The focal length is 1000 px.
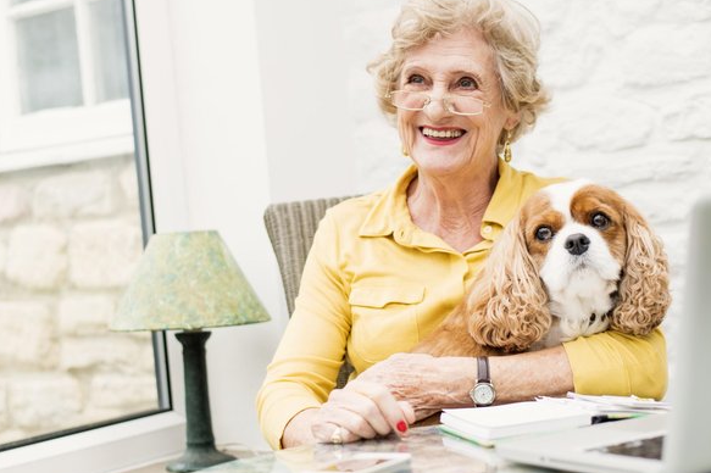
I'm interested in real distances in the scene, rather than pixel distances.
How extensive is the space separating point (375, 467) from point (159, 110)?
1.85 m

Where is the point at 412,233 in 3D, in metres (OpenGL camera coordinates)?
(0.10, 0.01, -1.77)

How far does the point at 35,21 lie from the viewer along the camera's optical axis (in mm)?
2543

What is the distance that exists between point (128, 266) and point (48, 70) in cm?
56

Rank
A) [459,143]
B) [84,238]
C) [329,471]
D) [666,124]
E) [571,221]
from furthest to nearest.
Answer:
[84,238], [666,124], [459,143], [571,221], [329,471]

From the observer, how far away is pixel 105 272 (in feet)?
8.71

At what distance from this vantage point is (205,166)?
2.69m

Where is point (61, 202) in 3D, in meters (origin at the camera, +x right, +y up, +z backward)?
(-0.77, 0.09, -2.59)

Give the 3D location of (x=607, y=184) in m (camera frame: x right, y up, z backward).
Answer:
(0.58, 0.12, -2.29)

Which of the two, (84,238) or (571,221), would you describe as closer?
(571,221)

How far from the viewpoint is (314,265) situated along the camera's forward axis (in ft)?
6.01

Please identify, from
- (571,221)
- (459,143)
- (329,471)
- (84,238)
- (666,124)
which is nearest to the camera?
(329,471)

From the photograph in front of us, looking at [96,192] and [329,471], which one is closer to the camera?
[329,471]

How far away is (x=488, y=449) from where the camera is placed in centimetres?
113

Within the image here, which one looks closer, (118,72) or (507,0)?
(507,0)

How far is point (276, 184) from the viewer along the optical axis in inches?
102

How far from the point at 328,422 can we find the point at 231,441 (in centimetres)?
149

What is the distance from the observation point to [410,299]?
1712 mm

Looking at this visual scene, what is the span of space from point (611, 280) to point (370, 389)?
0.45 m

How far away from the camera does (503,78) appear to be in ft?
5.91

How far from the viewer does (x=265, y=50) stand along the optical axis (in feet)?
8.53

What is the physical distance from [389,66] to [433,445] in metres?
0.89

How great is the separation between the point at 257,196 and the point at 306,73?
1.21 ft
